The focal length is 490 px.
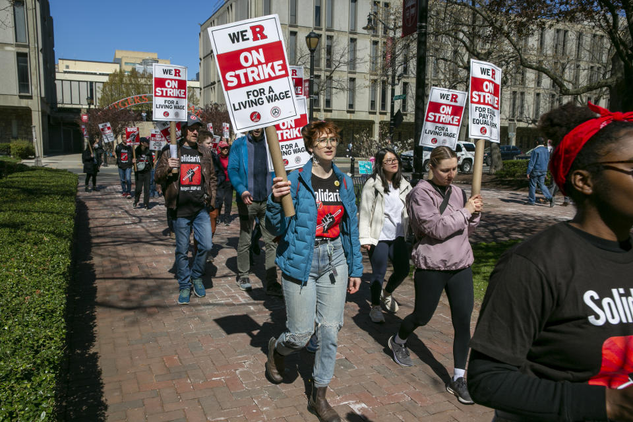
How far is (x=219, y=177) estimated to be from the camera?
10070mm

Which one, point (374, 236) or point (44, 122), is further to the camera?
point (44, 122)

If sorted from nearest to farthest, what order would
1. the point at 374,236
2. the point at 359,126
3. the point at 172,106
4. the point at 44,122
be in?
the point at 374,236 < the point at 172,106 < the point at 44,122 < the point at 359,126

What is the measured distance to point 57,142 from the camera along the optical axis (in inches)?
2485

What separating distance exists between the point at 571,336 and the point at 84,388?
3.71m

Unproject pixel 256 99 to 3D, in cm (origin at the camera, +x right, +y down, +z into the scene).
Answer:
(-44, -82, 363)

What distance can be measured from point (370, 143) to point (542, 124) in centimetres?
2252

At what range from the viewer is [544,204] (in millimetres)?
15953

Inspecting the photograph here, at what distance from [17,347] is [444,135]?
230 inches

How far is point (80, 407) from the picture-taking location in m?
3.63

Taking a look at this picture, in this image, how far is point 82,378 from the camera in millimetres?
4078

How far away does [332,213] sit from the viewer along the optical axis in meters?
3.71

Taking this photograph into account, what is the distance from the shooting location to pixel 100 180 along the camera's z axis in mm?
23109

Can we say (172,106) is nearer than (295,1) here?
Yes

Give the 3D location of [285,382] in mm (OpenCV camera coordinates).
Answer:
(-254, 1422, 4094)

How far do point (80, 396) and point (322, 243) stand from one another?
86.5 inches

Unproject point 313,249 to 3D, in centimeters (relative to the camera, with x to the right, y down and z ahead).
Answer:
(-2, 28, 355)

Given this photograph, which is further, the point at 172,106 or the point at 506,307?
the point at 172,106

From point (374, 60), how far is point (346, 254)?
50779mm

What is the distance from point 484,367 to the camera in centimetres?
147

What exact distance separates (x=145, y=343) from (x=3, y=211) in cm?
414

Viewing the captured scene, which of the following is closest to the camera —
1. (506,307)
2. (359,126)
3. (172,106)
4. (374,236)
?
(506,307)

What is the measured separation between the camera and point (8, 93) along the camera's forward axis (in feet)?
139
